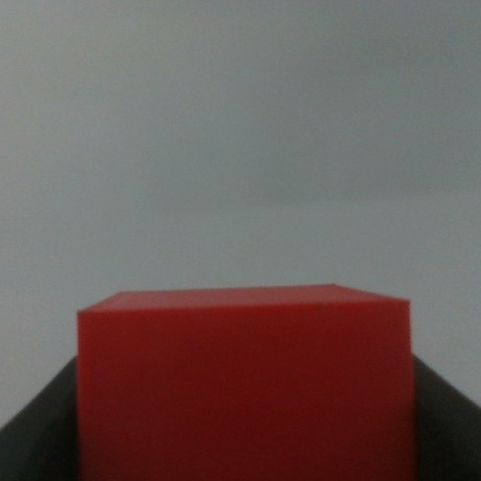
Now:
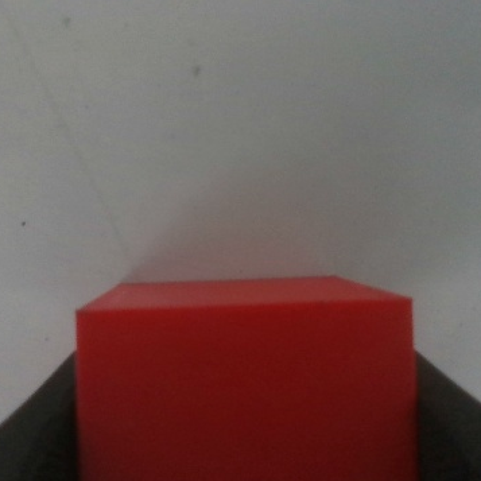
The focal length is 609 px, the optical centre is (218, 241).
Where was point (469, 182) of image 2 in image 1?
out of view
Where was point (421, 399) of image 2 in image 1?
on the gripper
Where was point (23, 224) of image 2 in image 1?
out of view
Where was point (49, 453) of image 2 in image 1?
on the gripper
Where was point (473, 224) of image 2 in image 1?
out of view
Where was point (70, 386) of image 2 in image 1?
on the gripper
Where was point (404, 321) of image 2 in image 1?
on the gripper
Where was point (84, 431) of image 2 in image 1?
on the gripper
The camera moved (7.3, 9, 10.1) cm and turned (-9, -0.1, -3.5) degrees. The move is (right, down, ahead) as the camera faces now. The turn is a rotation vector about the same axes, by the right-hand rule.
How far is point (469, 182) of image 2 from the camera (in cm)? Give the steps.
Same point in image 1: out of view, so can't triangulate
Depth ≈ 15.5 cm
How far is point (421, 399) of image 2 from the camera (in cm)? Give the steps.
Same point in image 1: it moves with the camera, so can't triangulate
Depth ≈ 9.6 cm
